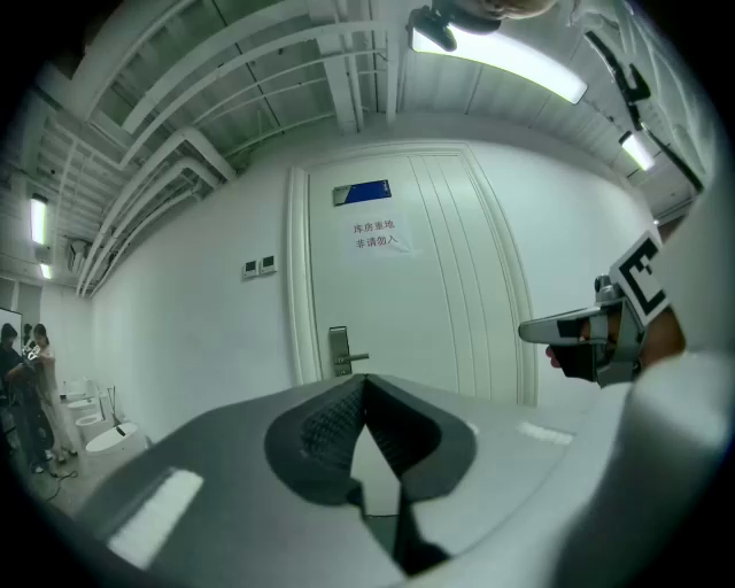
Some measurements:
How far from the camera would you say the paper notice at [376, 236] is?
Options: 107cm | 74cm | 35cm | 51cm
74cm
i need the depth for the spot at pixel [416, 267]
Options: 70cm | 148cm
70cm
Find the depth of the lock plate at [338, 351].
Options: 101cm | 152cm | 67cm
67cm
how far away is the spot at pixel [273, 178] from the camera in this shot
Options: 419cm | 87cm | 191cm | 921cm
87cm
Estimate the camera's range to the spot at pixel [450, 335].
Options: 112cm | 195cm | 65cm
65cm
Is the spot at pixel [349, 147] nearer the camera than the spot at pixel [377, 351], or is it the reverse?
Options: the spot at pixel [377, 351] | the spot at pixel [349, 147]
the spot at pixel [377, 351]
Report the depth value at the spot at pixel [400, 170].
Options: 143cm | 79cm
79cm
how far is the paper notice at [376, 236] from the lock plate at [338, 351] in real life
Options: 276cm | 90cm | 158cm | 52cm
52cm
